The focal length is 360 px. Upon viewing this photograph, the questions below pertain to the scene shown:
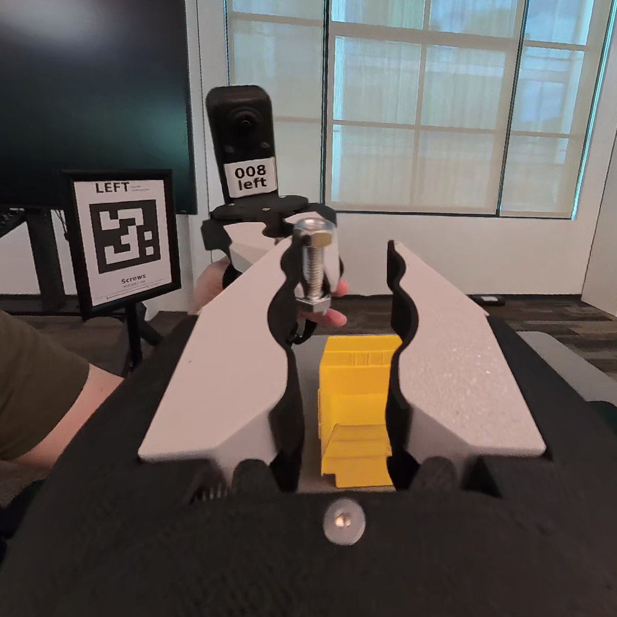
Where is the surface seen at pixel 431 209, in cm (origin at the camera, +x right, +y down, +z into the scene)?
(107.8, -87.8, 294.2)

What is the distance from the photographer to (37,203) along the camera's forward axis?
144.4 cm

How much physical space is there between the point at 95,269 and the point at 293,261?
832 mm

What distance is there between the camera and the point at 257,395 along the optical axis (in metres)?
0.076

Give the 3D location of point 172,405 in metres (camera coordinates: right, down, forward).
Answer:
(-0.025, 0.018, 0.076)

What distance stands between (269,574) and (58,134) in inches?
67.03

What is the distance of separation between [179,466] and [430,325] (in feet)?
0.194

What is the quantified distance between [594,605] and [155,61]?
5.274 feet

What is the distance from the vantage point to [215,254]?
2.954 metres

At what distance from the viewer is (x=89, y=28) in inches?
47.64

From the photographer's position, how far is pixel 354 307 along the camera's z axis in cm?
295.8

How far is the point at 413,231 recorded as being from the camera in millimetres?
2936

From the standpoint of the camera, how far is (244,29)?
2.468 meters

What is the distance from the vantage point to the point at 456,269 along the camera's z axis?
3049 millimetres

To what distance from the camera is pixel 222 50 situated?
8.061 ft

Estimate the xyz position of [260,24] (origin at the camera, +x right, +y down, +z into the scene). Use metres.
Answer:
(-0.335, -2.078, 2.452)

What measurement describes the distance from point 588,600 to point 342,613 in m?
0.029
